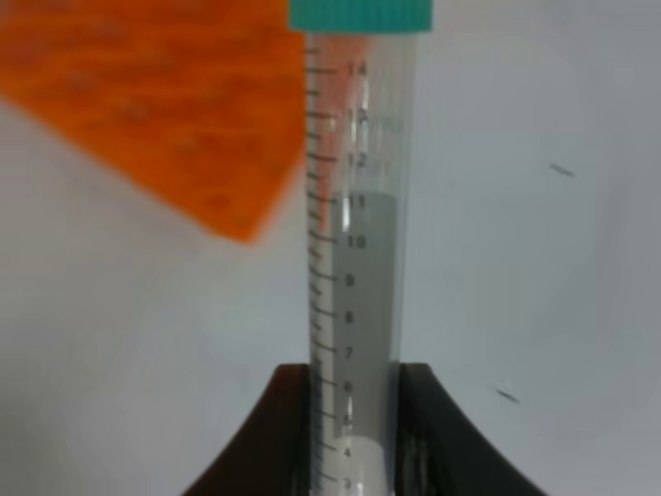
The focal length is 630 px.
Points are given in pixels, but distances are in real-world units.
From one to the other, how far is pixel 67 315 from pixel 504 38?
11.42 inches

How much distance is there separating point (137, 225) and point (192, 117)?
0.256 feet

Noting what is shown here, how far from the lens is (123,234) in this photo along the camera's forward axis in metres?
0.360

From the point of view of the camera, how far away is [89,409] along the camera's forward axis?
0.353 metres

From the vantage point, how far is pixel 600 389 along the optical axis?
0.327m

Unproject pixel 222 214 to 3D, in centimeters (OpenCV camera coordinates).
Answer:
(-5.9, -1.8, 33.4)

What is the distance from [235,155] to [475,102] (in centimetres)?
13.7

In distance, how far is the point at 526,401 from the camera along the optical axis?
330 millimetres

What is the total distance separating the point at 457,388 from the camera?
1.099 ft

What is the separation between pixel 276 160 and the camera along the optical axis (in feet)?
1.036

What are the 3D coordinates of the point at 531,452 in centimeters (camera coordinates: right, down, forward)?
(10.2, 10.5, 32.7)

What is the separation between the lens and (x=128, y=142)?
0.325m

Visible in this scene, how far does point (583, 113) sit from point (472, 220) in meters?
0.083

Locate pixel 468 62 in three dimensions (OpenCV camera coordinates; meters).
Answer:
(0.076, -0.104, 0.354)

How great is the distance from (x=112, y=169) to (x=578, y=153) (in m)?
0.261

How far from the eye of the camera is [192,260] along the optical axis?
0.357 m

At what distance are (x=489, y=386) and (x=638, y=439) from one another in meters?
0.077

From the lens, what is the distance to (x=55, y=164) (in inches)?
14.38
